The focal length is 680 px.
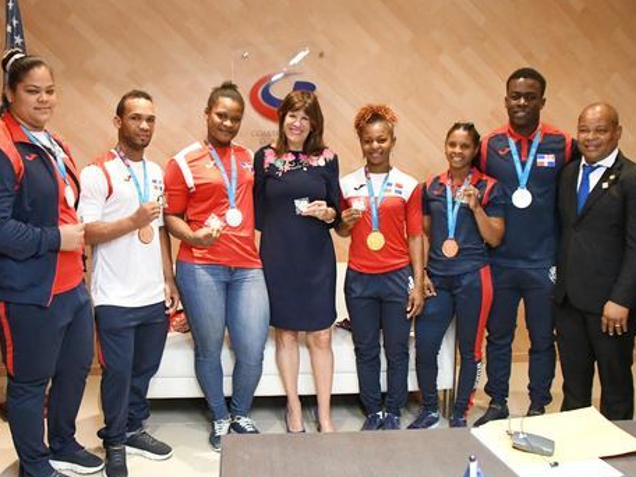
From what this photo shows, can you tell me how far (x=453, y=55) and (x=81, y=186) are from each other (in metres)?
2.90

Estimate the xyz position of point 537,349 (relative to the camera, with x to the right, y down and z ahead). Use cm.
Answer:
(116, 59, 371)

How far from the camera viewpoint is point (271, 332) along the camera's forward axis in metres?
3.85

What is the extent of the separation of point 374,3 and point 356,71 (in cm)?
47

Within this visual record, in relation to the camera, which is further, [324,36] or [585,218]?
[324,36]

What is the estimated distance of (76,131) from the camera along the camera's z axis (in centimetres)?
447

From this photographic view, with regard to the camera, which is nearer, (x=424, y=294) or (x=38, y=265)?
(x=38, y=265)

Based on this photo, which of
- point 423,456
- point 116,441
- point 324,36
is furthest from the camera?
point 324,36

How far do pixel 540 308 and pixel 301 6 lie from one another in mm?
2495

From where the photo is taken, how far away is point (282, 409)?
407 centimetres

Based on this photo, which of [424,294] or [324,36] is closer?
[424,294]

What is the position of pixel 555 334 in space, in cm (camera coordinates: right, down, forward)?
(123, 49, 364)

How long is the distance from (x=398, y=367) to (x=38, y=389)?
1.81 meters

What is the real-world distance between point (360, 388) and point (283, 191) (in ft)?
3.83

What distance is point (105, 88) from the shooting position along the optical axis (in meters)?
4.46

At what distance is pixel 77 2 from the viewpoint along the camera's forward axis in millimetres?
4353

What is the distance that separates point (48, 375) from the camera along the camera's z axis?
113 inches

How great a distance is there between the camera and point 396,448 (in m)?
1.81

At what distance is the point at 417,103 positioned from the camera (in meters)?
4.82

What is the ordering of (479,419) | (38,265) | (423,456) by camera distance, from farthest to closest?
(479,419) > (38,265) > (423,456)

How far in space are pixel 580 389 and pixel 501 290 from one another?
1.99ft

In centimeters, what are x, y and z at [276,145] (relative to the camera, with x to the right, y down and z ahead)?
(-21, -46, 338)

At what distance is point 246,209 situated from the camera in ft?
11.1
